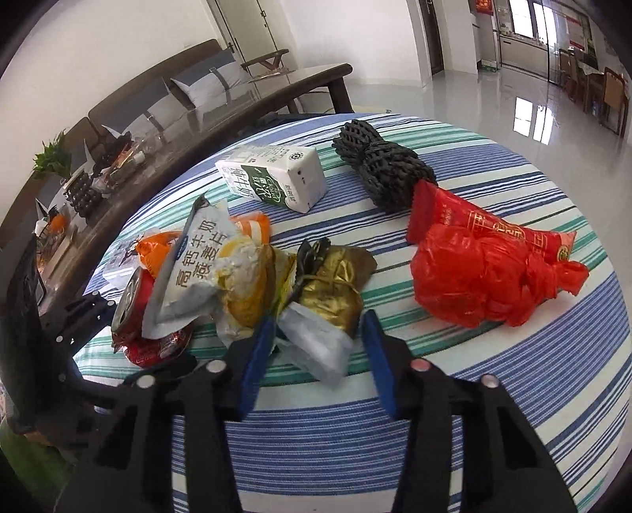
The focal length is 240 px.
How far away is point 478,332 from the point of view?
4.37 inches

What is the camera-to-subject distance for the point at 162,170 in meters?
0.380

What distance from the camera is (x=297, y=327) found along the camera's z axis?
11.1cm

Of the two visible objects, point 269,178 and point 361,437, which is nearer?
point 361,437

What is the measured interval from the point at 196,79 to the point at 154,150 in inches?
59.44

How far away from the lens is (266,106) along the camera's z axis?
18.90 inches

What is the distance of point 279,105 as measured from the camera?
0.501 meters

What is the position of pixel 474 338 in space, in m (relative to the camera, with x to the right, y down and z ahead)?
(0.088, 0.043, 0.110)

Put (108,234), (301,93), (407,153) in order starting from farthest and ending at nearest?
1. (301,93)
2. (108,234)
3. (407,153)

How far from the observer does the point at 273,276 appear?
138 mm

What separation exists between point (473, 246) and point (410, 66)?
247.4 centimetres

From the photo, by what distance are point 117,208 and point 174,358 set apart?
1.357 ft

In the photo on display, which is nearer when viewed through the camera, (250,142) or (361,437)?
(361,437)

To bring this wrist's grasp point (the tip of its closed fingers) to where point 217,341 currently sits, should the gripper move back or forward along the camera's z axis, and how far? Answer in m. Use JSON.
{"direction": "forward", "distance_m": 0.025}

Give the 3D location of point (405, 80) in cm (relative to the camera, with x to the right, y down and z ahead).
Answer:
(85.1, -174.7, 174.1)

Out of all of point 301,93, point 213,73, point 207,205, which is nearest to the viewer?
point 207,205

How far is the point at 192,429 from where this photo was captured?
47 millimetres

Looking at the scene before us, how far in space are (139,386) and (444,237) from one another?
0.135 m

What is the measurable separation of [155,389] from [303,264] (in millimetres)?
100

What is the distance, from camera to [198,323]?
0.548 feet

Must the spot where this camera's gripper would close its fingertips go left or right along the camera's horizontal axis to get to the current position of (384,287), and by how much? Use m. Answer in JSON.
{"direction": "right", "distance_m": 0.041}

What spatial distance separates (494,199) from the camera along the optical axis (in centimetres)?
16.4

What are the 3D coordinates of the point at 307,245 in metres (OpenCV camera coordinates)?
(-0.005, -0.010, 0.149)

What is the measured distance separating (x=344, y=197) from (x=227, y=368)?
0.573ft

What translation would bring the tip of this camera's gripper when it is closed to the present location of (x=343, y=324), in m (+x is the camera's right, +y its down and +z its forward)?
(0.012, -0.006, -0.015)

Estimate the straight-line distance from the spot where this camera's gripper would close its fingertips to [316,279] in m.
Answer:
0.027
